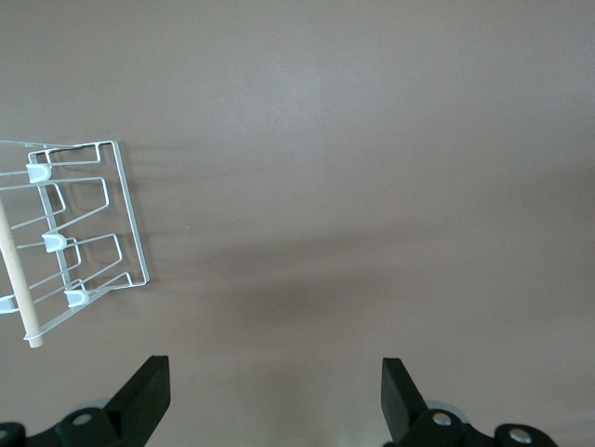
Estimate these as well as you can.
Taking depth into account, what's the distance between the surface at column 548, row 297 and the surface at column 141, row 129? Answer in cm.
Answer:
70.1 cm
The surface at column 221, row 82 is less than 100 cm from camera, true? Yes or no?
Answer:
yes
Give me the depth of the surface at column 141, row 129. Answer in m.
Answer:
0.540 m
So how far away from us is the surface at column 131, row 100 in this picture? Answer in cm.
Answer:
53.2 cm
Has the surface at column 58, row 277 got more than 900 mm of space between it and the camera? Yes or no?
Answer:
no
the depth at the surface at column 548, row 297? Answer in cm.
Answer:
59.0 cm
